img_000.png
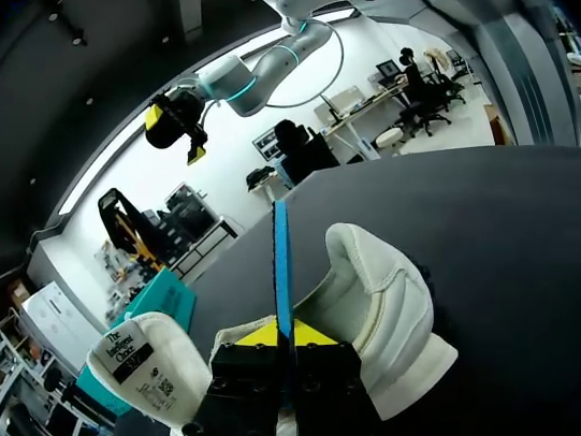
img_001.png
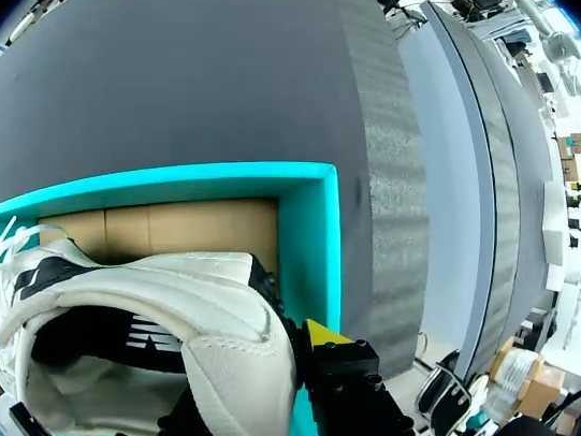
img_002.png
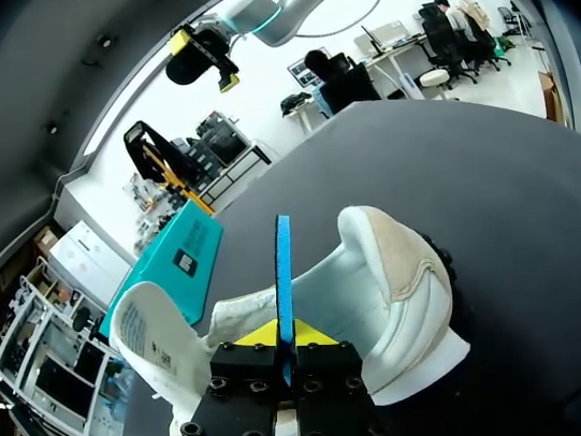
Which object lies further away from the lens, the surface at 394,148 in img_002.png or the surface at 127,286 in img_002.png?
the surface at 127,286 in img_002.png
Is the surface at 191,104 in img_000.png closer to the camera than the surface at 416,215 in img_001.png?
no
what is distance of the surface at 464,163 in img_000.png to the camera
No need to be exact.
1 foot
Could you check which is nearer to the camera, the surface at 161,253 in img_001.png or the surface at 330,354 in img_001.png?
the surface at 330,354 in img_001.png
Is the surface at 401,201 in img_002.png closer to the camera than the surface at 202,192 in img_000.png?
yes
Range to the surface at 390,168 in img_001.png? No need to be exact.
1 foot
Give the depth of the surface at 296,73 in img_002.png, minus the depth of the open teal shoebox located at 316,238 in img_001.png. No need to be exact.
8 feet
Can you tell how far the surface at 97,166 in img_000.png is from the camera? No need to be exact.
7 feet
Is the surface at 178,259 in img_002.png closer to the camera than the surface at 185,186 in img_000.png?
yes
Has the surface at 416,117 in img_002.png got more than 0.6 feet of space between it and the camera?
yes
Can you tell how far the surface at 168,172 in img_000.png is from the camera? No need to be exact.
9 feet
